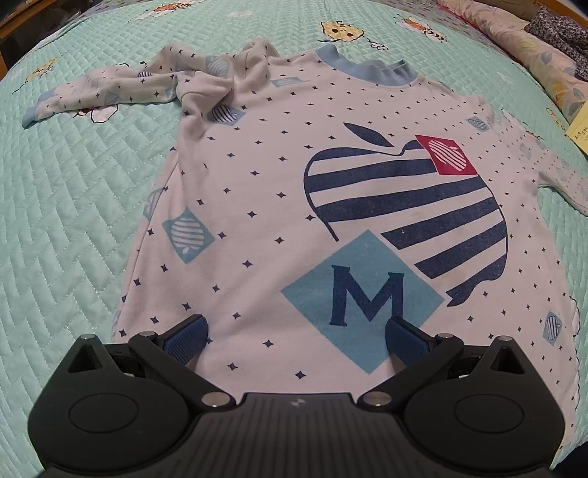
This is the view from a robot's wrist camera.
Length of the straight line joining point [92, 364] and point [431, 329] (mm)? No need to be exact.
166mm.
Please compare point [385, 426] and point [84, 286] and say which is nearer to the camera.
Point [385, 426].
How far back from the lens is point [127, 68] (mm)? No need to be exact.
202mm.
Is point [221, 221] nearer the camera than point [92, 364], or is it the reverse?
Point [92, 364].
